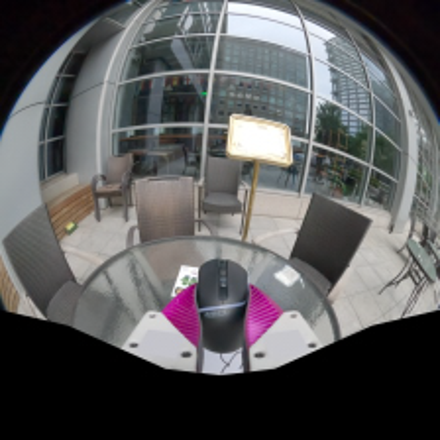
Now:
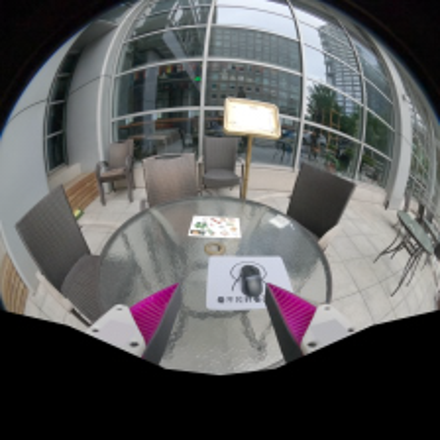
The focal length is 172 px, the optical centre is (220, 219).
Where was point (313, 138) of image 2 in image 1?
[319, 160]
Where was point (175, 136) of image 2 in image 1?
[178, 153]
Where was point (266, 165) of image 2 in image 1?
[270, 190]
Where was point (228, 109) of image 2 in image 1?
[233, 127]
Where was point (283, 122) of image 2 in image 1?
[293, 145]
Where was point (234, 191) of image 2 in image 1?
[236, 217]
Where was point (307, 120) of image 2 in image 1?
[315, 142]
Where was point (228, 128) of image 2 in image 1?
[232, 151]
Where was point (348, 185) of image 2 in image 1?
[364, 221]
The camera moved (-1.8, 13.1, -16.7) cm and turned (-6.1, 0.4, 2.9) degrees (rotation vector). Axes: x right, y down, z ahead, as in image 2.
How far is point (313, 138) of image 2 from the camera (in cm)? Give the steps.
In image 1: (319, 160)
Lens distortion: too large to triangulate
Depth by eye ≈ 272.2 cm
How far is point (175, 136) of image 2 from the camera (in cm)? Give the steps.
In image 1: (178, 153)
Lens distortion: too large to triangulate
Depth by eye ≈ 276.7 cm
